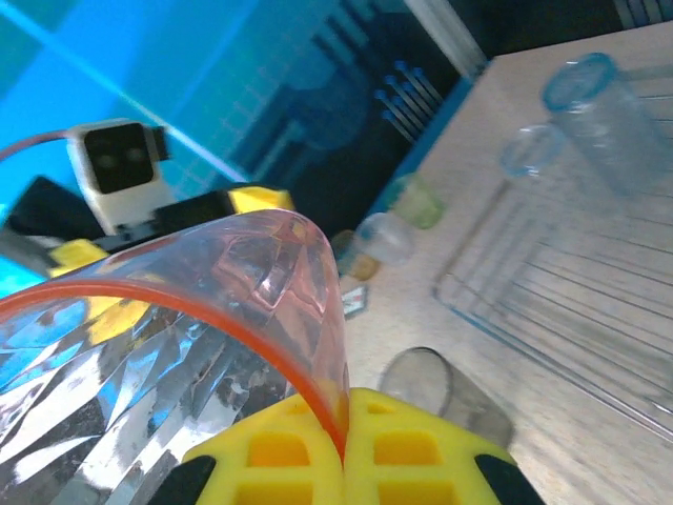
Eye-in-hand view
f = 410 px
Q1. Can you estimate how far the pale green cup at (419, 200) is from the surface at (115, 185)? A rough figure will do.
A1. 51 centimeters

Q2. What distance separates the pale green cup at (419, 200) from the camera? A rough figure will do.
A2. 68 centimeters

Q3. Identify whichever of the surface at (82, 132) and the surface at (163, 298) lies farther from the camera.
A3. the surface at (82, 132)

